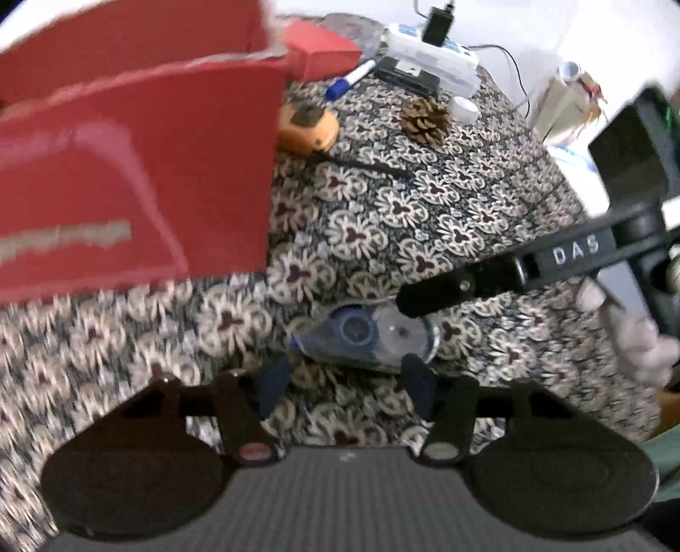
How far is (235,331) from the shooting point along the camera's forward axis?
0.164 metres

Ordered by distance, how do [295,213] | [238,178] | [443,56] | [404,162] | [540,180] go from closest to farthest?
[238,178]
[295,213]
[404,162]
[540,180]
[443,56]

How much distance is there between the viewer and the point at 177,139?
8.7 cm

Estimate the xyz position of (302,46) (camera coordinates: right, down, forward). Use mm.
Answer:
(-52, -252, 267)

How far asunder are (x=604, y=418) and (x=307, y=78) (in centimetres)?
45.6

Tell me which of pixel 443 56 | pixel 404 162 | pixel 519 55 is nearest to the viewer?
pixel 404 162

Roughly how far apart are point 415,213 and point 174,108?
0.640 ft

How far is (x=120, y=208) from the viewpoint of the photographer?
0.102m

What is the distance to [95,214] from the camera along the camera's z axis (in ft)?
0.321

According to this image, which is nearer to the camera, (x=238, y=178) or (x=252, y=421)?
(x=252, y=421)

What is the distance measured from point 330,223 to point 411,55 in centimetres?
34.5

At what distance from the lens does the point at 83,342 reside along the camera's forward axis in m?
0.132

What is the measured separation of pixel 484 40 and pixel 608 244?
0.725m

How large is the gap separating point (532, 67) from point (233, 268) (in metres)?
0.883

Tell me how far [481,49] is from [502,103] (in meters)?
0.280

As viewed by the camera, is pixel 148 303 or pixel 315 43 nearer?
pixel 148 303

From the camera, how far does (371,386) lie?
6.66 inches

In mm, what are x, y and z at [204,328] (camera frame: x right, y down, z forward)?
(-80, 25, 160)

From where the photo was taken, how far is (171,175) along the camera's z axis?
0.099 meters

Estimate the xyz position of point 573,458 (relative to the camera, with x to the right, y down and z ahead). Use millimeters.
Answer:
(47, 37, 46)

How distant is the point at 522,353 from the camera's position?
205mm

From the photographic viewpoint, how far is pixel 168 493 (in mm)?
39
